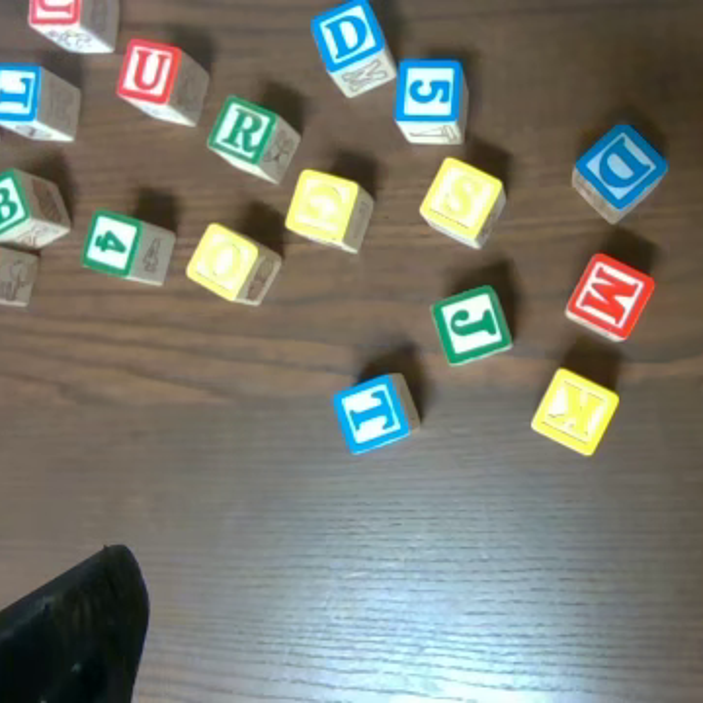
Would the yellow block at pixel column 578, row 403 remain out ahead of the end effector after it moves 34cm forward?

no

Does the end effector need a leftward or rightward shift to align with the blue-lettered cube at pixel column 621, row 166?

right

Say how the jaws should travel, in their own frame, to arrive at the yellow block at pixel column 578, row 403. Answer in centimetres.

right by 5.9cm / down by 6.8cm / forward by 17.6cm

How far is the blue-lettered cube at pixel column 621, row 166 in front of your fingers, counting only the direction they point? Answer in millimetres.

approx. 219mm

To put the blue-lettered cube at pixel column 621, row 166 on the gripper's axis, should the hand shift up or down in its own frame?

up

